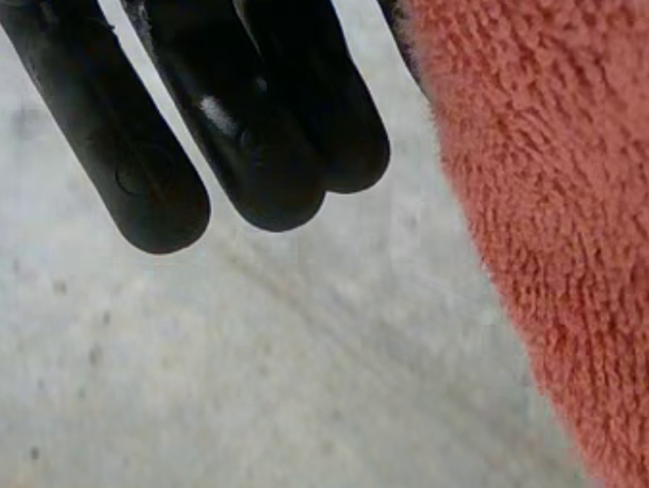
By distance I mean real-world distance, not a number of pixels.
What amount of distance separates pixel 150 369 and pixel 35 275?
0.17 metres

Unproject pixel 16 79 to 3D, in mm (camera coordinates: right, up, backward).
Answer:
(-368, 197, -915)

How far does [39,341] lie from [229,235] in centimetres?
21.5

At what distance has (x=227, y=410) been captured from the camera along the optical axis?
0.72m

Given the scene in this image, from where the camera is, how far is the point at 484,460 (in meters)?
0.69

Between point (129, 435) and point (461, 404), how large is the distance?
312 mm

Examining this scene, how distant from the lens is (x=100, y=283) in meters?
0.78

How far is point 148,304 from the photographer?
77.0cm

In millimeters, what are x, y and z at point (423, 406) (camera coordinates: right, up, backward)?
(94, -153, -710)

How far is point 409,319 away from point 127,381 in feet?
0.92

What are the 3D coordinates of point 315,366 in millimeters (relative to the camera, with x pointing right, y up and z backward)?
(-8, -118, -732)

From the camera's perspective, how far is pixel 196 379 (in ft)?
2.40

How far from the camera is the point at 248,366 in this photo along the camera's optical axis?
0.73 metres

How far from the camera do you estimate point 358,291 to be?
2.511 ft

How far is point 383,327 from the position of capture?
29.40 inches

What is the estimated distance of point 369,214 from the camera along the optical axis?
0.81 meters

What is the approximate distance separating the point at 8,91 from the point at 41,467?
1.481ft

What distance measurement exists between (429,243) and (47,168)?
432 millimetres
